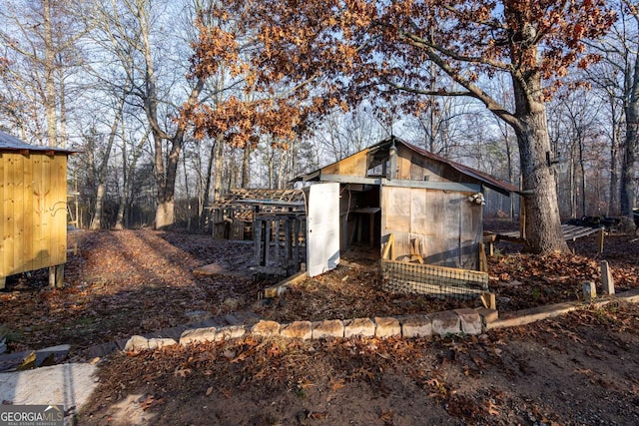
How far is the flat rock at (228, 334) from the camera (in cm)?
395.1
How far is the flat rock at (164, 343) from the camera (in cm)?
378.1
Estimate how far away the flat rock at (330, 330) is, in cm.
407.0
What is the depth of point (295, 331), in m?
4.027
